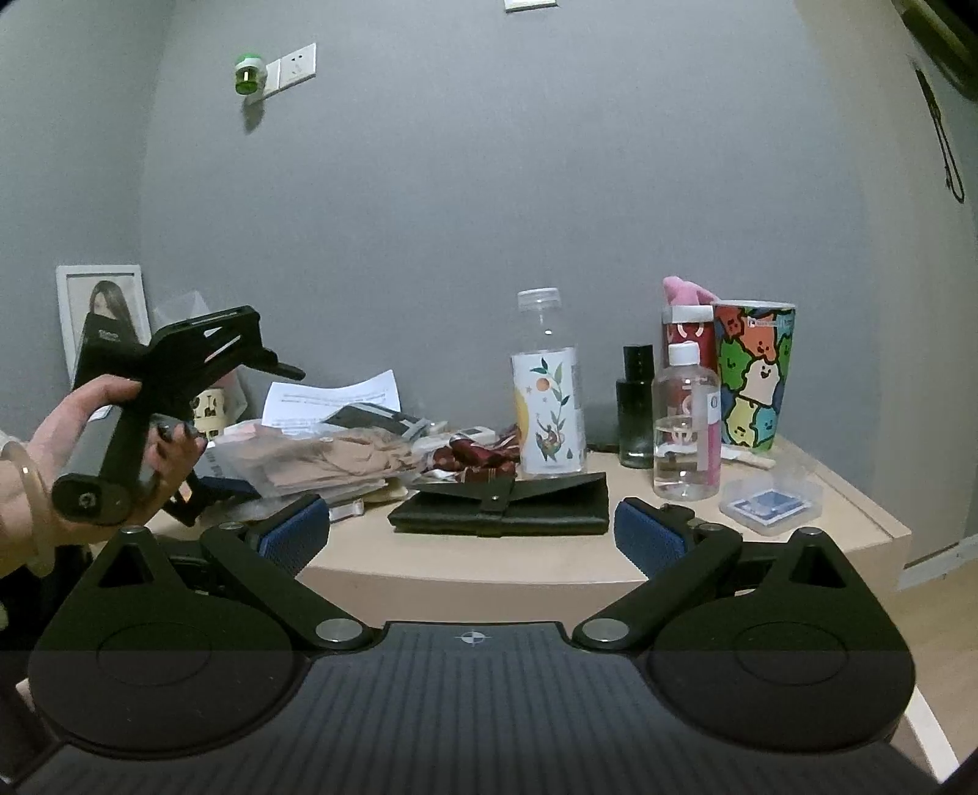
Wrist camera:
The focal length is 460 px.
Can you estimate how long the black wallet is? 162 mm.
What is the depth value of the black wallet? 319 mm.
